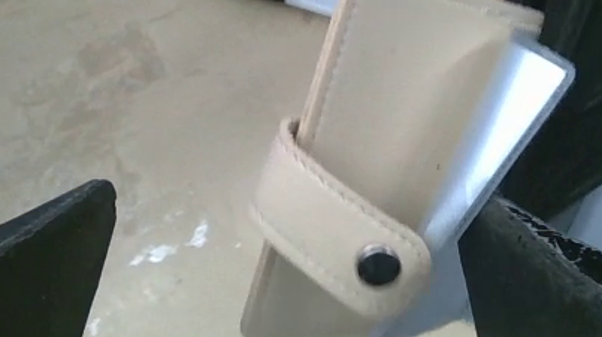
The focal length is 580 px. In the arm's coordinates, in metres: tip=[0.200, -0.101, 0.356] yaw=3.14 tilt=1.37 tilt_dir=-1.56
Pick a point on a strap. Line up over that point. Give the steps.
Strap: pixel (315, 219)
Where the gripper would land: (286, 195)
Offset right in the image: about 0.009 m
Offset up in the image: about -0.013 m
Image right, in the arm's axes = (cos(yaw), sin(yaw)) = (cos(3.14), sin(3.14)) = (-1.000, 0.002)
Image up, in the arm's axes = (-sin(yaw), cos(yaw)) = (-0.002, -1.000)
Move = offset right * image right + offset up * image up = 0.009 * (-1.000, 0.002) + (-0.013) * (-0.002, -1.000) = (-0.009, 0.013) m
Target = tip + move = (0.200, -0.101) + (-0.009, 0.013) = (0.191, -0.088) m
Distance to move = sqrt((-0.009)^2 + 0.013^2) = 0.016 m
Lined up before moving (within 0.02 m)? 0.016 < 0.02, so yes
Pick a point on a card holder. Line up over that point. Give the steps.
Card holder: pixel (416, 43)
Where the gripper would land: (286, 195)
Offset right in the image: about 0.033 m
Offset up in the image: about 0.027 m
Image right, in the arm's axes = (cos(yaw), sin(yaw)) = (cos(3.14), sin(3.14)) = (-1.000, 0.002)
Image up, in the arm's axes = (-sin(yaw), cos(yaw)) = (-0.002, -1.000)
Move = offset right * image right + offset up * image up = 0.033 * (-1.000, 0.002) + 0.027 * (-0.002, -1.000) = (-0.033, -0.027) m
Target = tip + move = (0.200, -0.101) + (-0.033, -0.027) = (0.167, -0.128) m
Distance to move = sqrt((-0.033)^2 + (-0.027)^2) = 0.043 m
Lined up before moving (within 0.02 m)? 0.043 >= 0.02, so no
